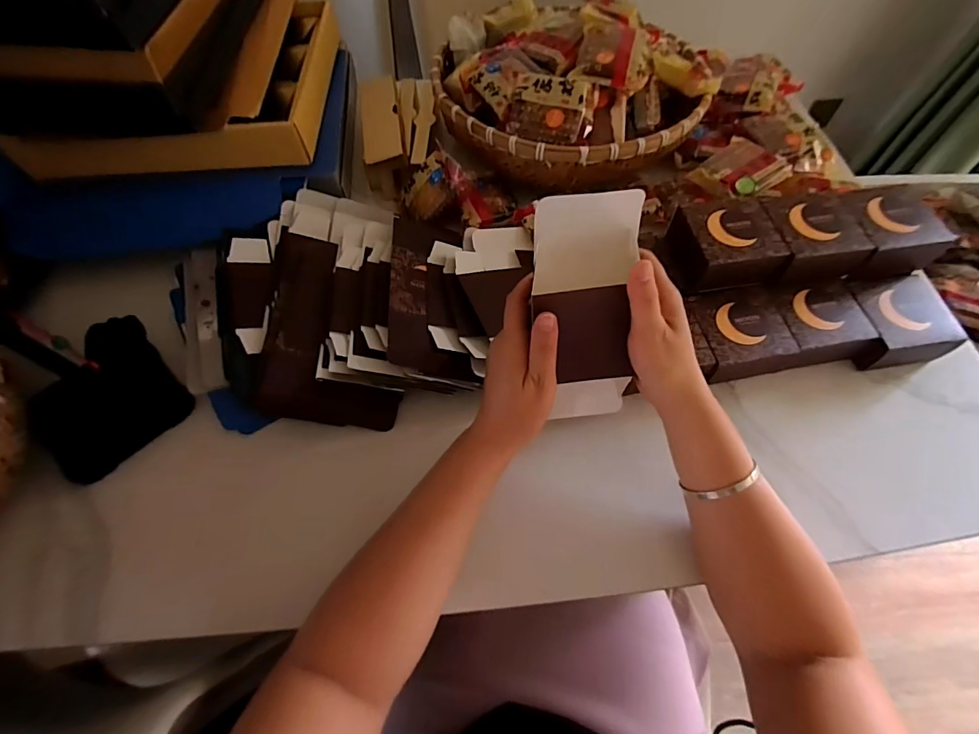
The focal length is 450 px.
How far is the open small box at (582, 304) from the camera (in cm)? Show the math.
Endpoints: (589, 193), (582, 416)
Real span ≈ 18.5 cm
Apparent span = √((589 - 582)² + (416 - 193)²) = 223 px
Depth = focal length × real span / apparent span = 450 × 18.5 / 223 = 37.3 cm
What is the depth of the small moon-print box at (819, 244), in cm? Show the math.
Endpoints: (764, 204), (874, 249)
Real span ≈ 12.5 cm
Apparent span = √((874 - 764)² + (249 - 204)²) = 119 px
Depth = focal length × real span / apparent span = 450 × 12.5 / 119 = 47.3 cm
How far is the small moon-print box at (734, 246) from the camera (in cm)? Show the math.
Endpoints: (663, 250), (790, 251)
Real span ≈ 13.6 cm
Apparent span = √((790 - 663)² + (251 - 250)²) = 127 px
Depth = focal length × real span / apparent span = 450 × 13.6 / 127 = 48.2 cm
